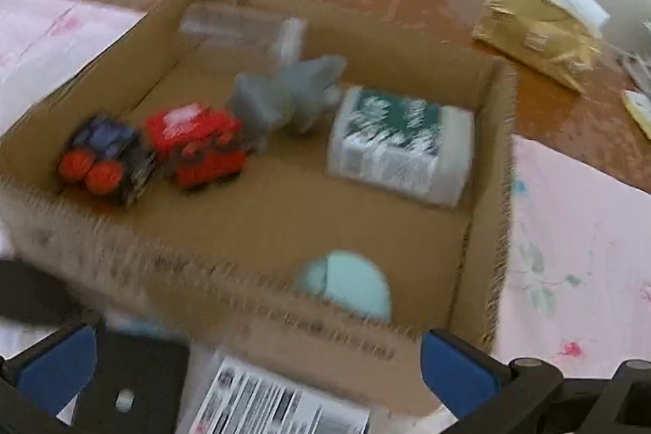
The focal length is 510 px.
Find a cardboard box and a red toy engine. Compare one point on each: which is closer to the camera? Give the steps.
Cardboard box: pixel (207, 263), depth ≈ 19.8 cm
Red toy engine: pixel (195, 140), depth ≈ 28.9 cm
Comparison: 19.8 < 28.9
Closer: cardboard box
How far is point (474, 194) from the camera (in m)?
0.308
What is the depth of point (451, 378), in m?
0.110
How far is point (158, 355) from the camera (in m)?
0.246
